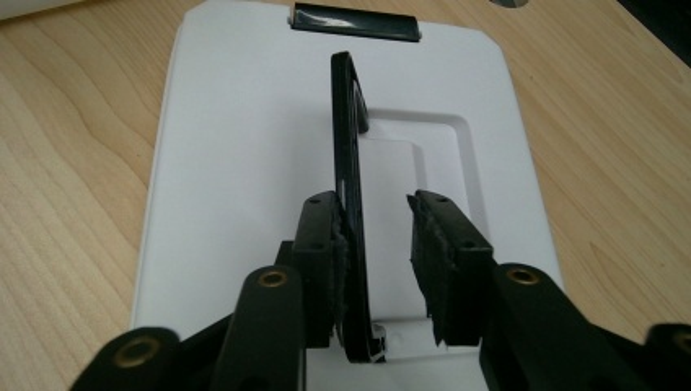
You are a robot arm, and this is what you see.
Question: Estimate the distance from the camera to the lid at 245,163. Roughly is fine. Answer in a sentence. It may not be in the frame, in which case answer "NOT_FOUND".
Answer: The depth is 15 cm.

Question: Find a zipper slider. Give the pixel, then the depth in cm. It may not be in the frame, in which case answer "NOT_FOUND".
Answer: NOT_FOUND

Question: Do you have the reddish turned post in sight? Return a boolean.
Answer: False

Question: How far away does the spot at 162,176 sit from the point where this was shot? Roughly is fine. Tell me briefly.
Answer: Somewhere near 14 cm.

Question: What's the 3D distance the spot at 390,111 to the spot at 380,199? Roughly is fine. Tell me briefly.
Answer: About 5 cm, straight-line.

